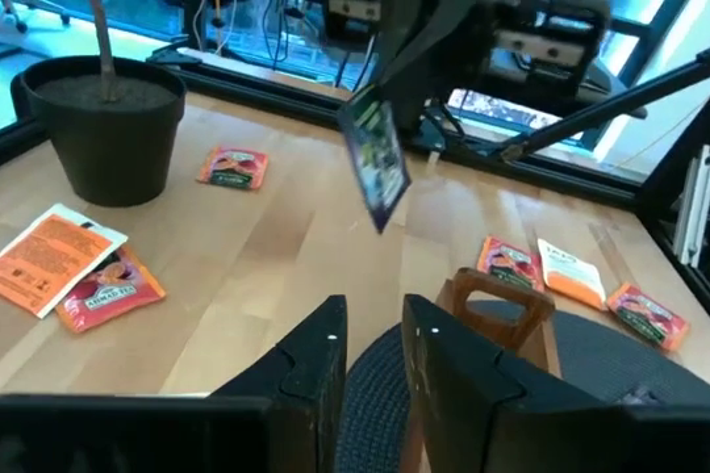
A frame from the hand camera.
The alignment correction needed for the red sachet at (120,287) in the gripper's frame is 6.3 inches to the left and 3.1 inches down.
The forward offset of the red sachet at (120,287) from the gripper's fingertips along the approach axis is 7.0 inches.
